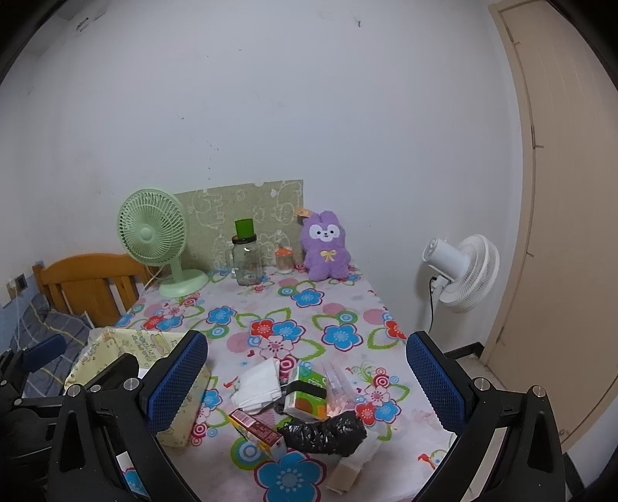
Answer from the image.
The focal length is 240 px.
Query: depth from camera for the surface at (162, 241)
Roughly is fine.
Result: Approx. 53 centimetres.
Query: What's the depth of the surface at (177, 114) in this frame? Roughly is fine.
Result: Approx. 58 centimetres.
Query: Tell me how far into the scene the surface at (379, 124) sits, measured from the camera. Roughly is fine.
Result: Approx. 67 centimetres.
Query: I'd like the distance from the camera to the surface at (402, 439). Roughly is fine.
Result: Approx. 23 centimetres.
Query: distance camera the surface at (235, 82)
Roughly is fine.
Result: Approx. 57 centimetres.
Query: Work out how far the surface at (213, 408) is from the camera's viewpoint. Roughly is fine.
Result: Approx. 29 centimetres.
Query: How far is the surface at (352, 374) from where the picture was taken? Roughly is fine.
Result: Approx. 36 centimetres.
